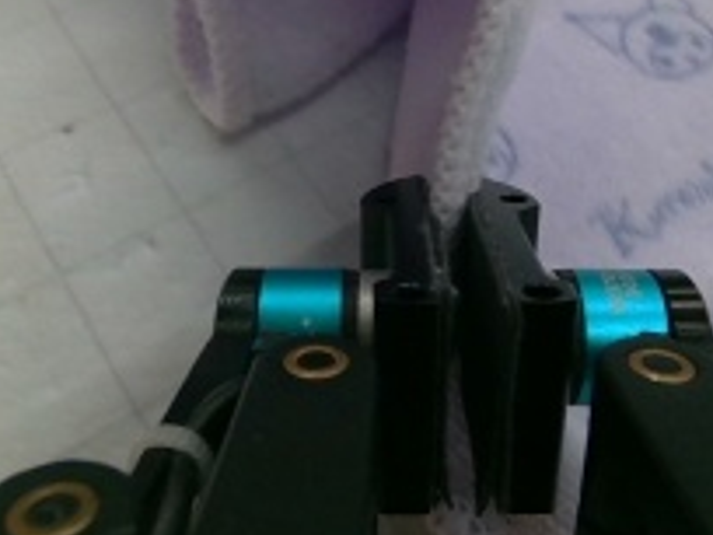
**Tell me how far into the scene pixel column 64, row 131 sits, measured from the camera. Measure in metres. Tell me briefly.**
The camera sees pixel column 64, row 131 at a depth of 0.122 metres.

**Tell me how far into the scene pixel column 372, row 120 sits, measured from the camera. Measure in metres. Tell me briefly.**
The camera sees pixel column 372, row 120 at a depth of 0.130 metres.

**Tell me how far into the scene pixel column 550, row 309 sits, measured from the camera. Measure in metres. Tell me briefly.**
The camera sees pixel column 550, row 309 at a depth of 0.074 metres.

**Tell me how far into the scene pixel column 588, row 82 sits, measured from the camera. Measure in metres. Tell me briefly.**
The camera sees pixel column 588, row 82 at a depth of 0.138 metres.

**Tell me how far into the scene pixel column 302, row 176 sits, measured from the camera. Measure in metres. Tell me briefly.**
The camera sees pixel column 302, row 176 at a depth of 0.123 metres.

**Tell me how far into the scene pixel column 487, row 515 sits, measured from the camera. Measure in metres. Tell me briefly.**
The camera sees pixel column 487, row 515 at a depth of 0.085 metres.

